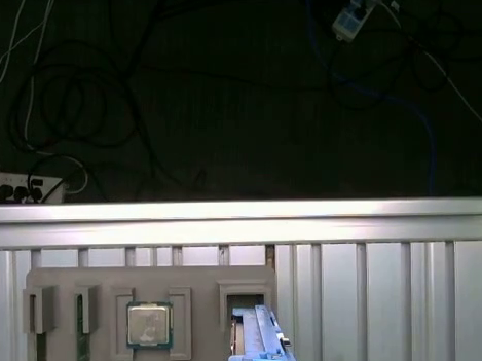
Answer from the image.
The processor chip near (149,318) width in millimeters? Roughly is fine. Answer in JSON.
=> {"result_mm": 35}
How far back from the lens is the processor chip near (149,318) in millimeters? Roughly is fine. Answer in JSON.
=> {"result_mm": 325}
